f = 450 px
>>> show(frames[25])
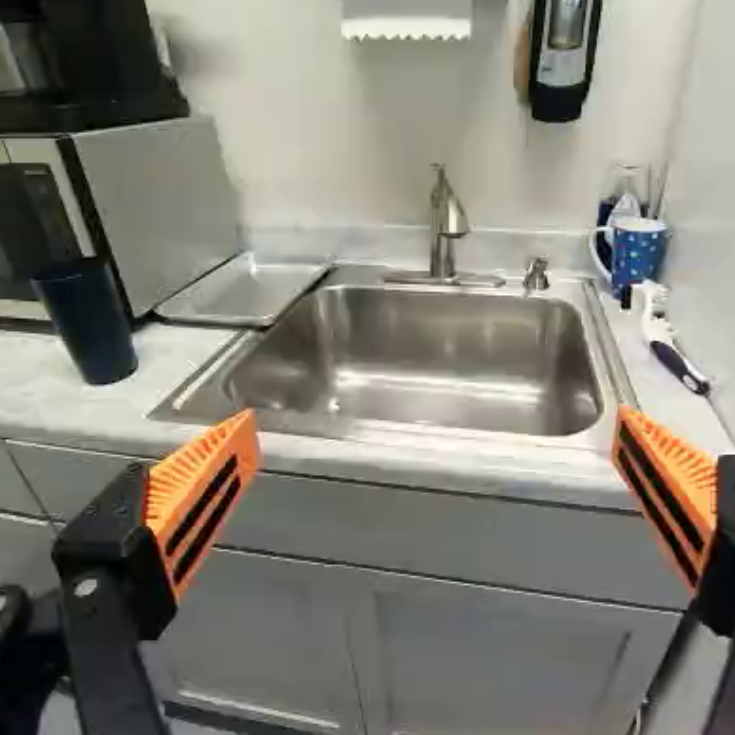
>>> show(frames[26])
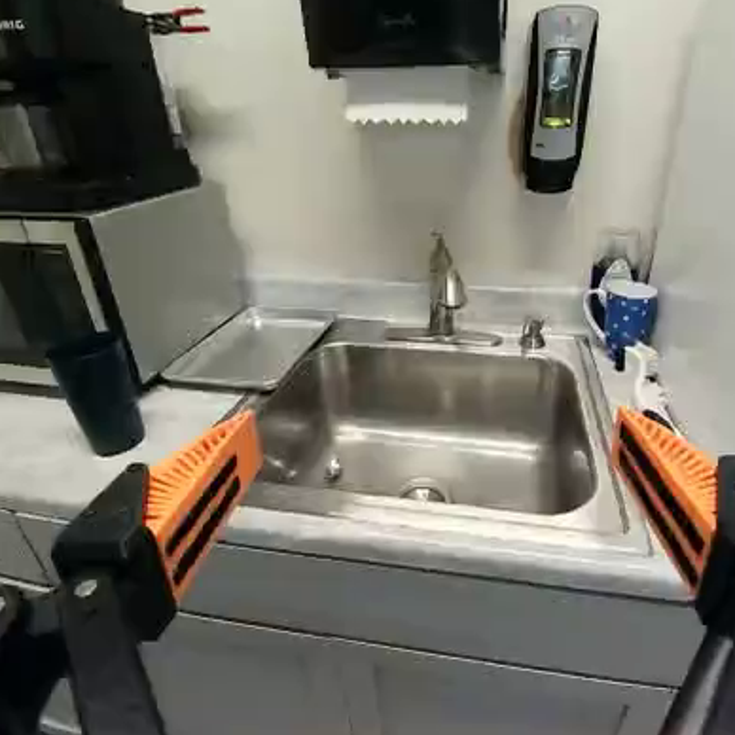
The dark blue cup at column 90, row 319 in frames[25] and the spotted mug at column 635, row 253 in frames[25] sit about 839 mm from each other.
